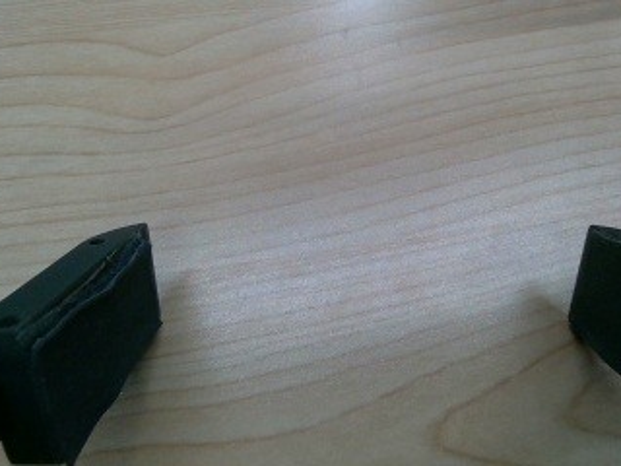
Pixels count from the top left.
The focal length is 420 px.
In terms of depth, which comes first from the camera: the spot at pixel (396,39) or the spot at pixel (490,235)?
From the camera's viewpoint, the closer of the spot at pixel (396,39) and the spot at pixel (490,235) is the spot at pixel (490,235).
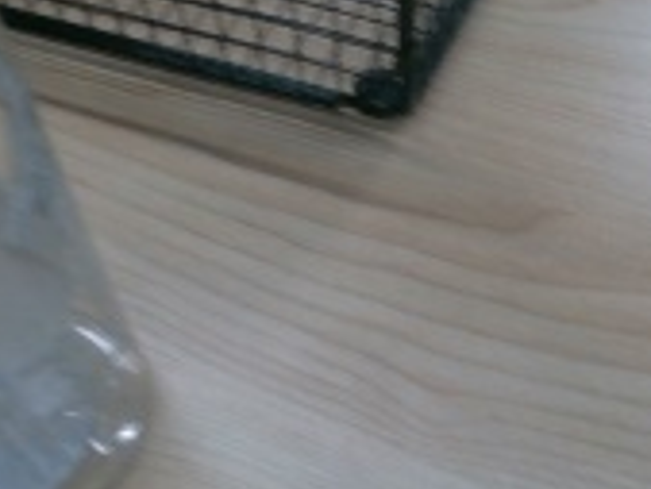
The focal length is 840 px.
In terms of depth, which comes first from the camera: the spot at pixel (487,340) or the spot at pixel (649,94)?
From the camera's viewpoint, the closer of the spot at pixel (487,340) and the spot at pixel (649,94) is the spot at pixel (487,340).
